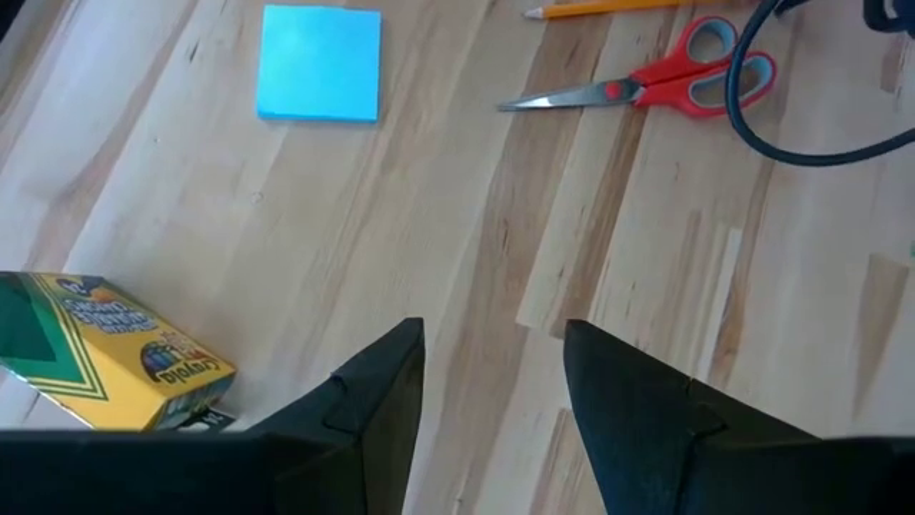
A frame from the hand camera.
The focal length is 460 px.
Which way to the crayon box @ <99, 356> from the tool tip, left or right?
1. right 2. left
2. left
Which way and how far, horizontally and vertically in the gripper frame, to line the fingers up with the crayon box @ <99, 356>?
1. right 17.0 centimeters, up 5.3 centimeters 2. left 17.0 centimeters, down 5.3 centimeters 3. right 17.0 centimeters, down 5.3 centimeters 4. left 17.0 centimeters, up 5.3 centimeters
2. left 17.0 centimeters, down 5.3 centimeters
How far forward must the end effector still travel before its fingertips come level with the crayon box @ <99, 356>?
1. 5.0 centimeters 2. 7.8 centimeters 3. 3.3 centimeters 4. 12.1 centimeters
2. 7.8 centimeters
